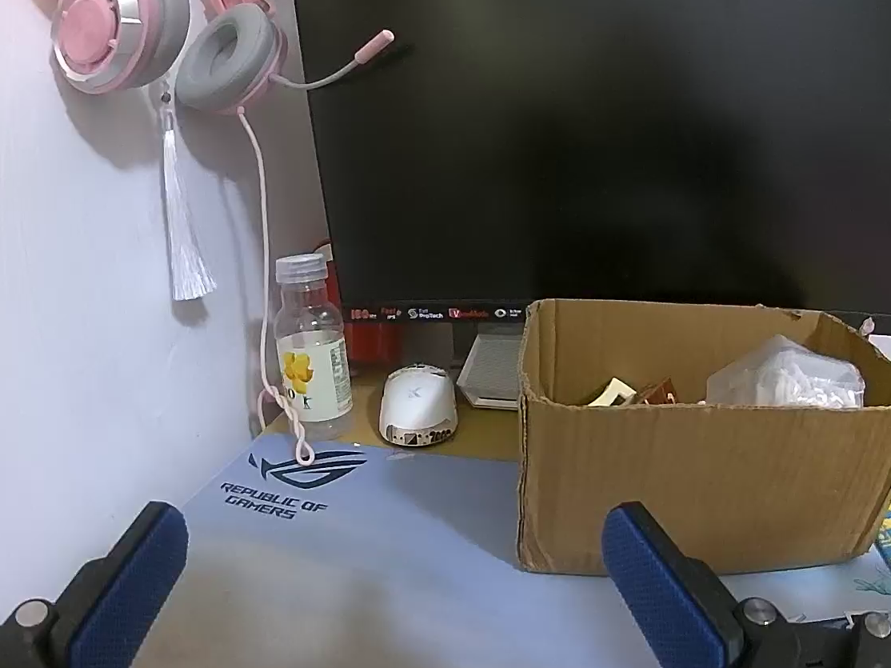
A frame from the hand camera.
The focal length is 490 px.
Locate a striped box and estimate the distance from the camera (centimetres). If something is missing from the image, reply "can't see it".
can't see it
Could a parallel gripper set to 10 centimetres close around the white mouse? Write 1 for yes and 0 for no. If something is missing from the image, reply "can't see it".
1
Point to the plastic bottle, then give the depth in centimetres. If something is missing from the image, reply "can't see it".
[311, 352], 37 centimetres
Any open cardboard box in view? Write 1 for yes and 0 for no.
1
